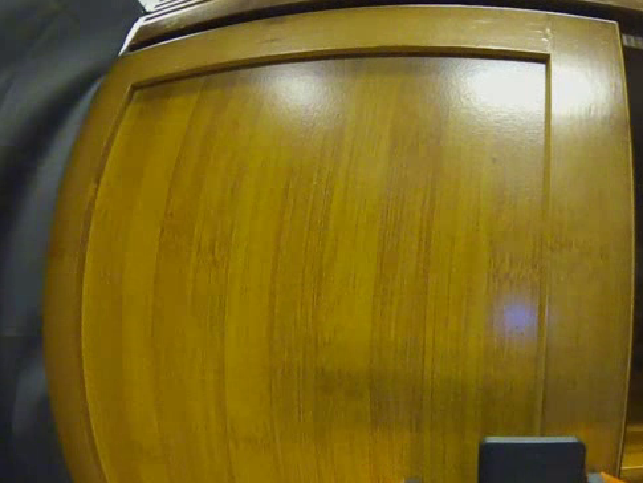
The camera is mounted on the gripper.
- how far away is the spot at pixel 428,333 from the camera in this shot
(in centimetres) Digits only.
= 13
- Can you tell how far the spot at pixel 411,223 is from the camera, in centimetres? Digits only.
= 14
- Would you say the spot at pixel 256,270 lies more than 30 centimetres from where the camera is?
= No
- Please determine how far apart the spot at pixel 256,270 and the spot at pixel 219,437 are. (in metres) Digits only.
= 0.08
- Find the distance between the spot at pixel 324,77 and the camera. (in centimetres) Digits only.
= 17
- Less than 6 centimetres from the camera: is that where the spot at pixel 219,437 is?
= No
